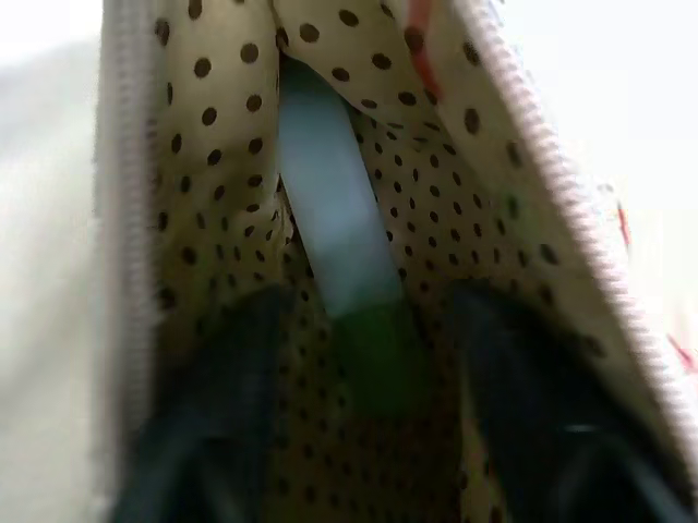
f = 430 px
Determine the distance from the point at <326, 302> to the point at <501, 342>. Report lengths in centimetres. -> 6.6
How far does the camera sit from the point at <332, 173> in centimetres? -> 12.5
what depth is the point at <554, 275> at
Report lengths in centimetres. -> 6.5
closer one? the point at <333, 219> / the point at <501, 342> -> point at <501, 342>
